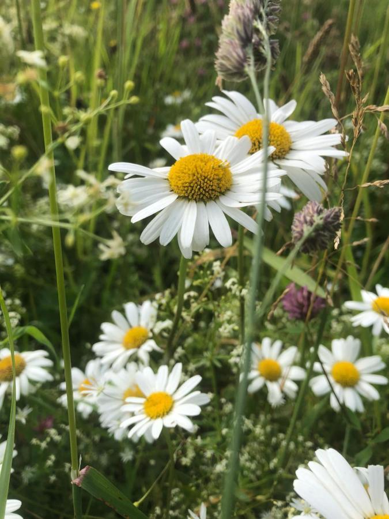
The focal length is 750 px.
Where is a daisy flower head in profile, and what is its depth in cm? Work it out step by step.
Position in the image: (198, 190)
Edges: (119, 207), (283, 171)
Apparent span = sqrt((283 - 119)**2 + (207 - 171)**2) = 168 px
Actual span ~ 4.4 cm
Distance = focal length * actual span / apparent span = 750 * 4.4 / 168 = 19.6 cm
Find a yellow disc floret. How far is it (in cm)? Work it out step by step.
Position in the image: (200, 177)
Edges: (167, 177), (231, 177)
Apparent span = 231 - 167 = 64 px
Actual span ~ 1.7 cm
Distance = focal length * actual span / apparent span = 750 * 1.7 / 64 = 19.9 cm
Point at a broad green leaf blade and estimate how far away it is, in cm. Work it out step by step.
Position in the image: (289, 271)
Edges: (244, 240), (325, 294)
Apparent span = sqrt((325 - 244)**2 + (294 - 240)**2) = 97 px
Actual span ~ 3.2 cm
Distance = focal length * actual span / apparent span = 750 * 3.2 / 97 = 24.7 cm
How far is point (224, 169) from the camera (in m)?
0.196
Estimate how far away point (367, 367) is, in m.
0.252
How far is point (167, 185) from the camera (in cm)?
19.9
